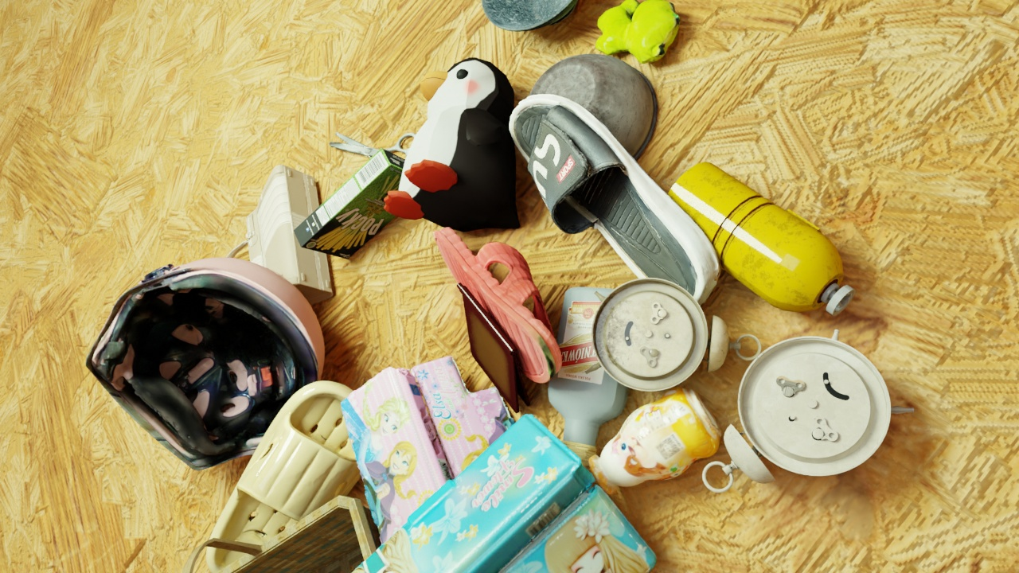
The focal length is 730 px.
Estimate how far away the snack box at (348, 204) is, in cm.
84.7
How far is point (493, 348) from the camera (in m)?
0.68
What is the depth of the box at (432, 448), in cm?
68.2
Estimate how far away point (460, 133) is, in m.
0.72
